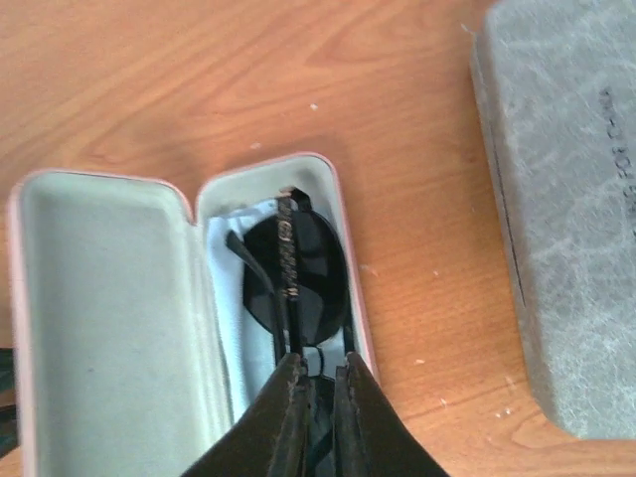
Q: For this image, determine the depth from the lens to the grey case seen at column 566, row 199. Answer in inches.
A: 5.2 in
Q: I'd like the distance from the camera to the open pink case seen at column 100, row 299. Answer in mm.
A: 152 mm
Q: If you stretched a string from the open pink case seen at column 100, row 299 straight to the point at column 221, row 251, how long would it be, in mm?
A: 52 mm
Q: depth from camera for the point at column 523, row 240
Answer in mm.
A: 137 mm
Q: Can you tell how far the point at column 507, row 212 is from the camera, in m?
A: 0.152 m
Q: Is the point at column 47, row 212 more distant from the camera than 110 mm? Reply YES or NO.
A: YES
